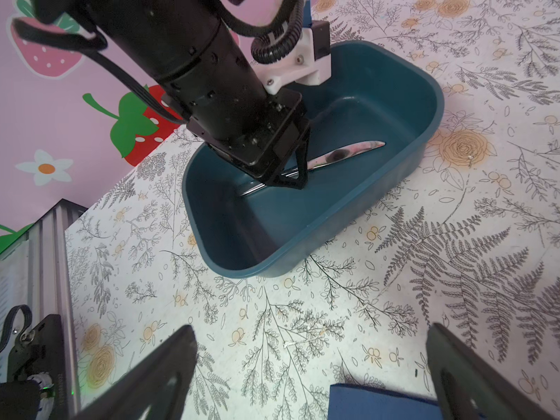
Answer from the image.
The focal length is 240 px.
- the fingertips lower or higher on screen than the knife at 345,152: lower
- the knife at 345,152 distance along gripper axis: 20.8 centimetres
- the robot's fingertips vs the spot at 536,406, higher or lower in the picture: higher
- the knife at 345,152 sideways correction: right: 4.4 centimetres
